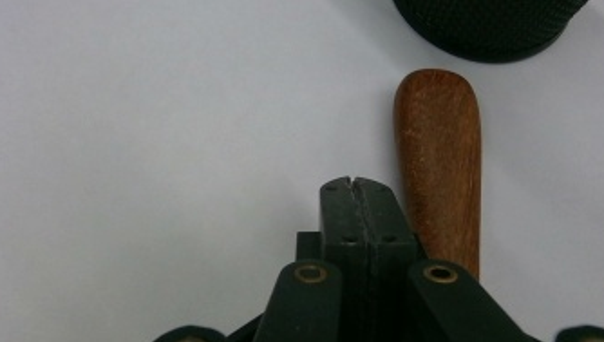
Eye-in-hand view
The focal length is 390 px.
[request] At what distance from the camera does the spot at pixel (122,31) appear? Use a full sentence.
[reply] The range from the camera to the spot at pixel (122,31) is 6.1 inches.
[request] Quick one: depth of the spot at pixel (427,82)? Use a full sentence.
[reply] Along the camera's viewing axis, the spot at pixel (427,82) is 5.5 inches out.
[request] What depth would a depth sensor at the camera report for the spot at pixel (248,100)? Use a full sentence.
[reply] From the lens, the spot at pixel (248,100) is about 5.9 inches away.
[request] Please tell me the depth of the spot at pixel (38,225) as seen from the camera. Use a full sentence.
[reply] Relative to the camera, the spot at pixel (38,225) sits at a depth of 5.1 inches.
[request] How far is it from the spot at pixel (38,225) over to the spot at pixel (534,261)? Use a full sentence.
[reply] The segment joining the spot at pixel (38,225) and the spot at pixel (534,261) has a length of 6.7 inches.
